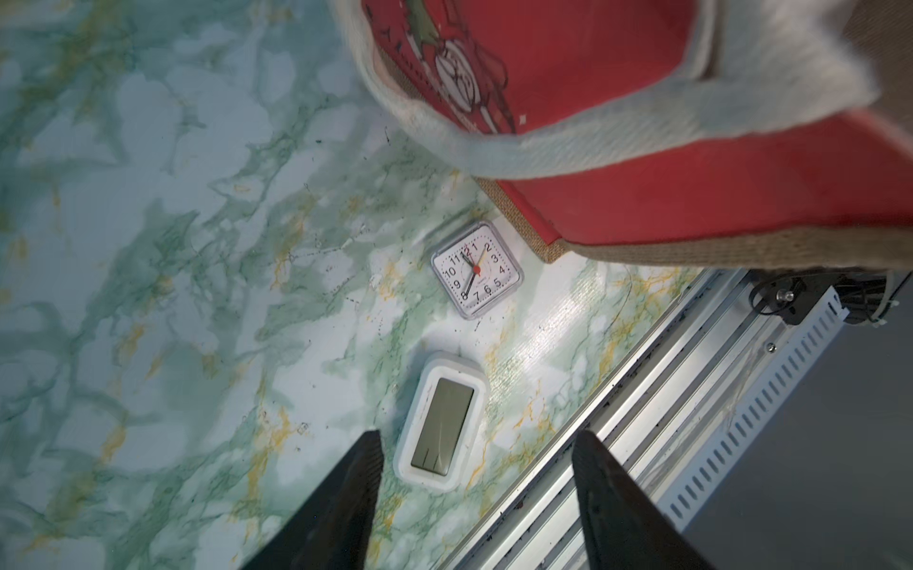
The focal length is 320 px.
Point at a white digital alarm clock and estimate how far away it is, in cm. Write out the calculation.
Pixel: (451, 394)
Edges: (408, 411), (477, 434)
Size in pixels = sqrt((477 - 408)^2 + (434 - 411)^2) = 73 px
True size ≈ 5.4 cm
Distance from the camera = focal length * true size / size in pixels = 320 * 5.4 / 73 = 23.7 cm
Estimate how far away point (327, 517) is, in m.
0.06
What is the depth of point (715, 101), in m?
0.07
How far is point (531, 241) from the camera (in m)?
0.28
